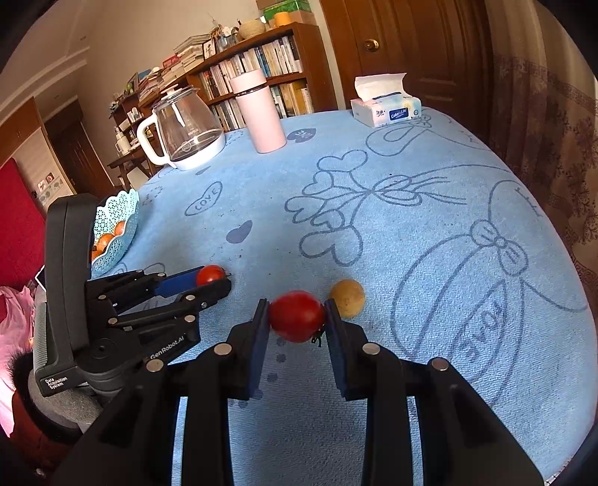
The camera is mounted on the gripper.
Which of these is closer to the viewer: the surface at (172, 96) or the surface at (327, 275)?
=> The surface at (327, 275).
Report the depth value at the surface at (265, 224). (Unit: cm)
=> ~26.1 cm.
In terms of depth, which comes first from the camera: the surface at (337, 94) or the surface at (395, 227)?
=> The surface at (395, 227).
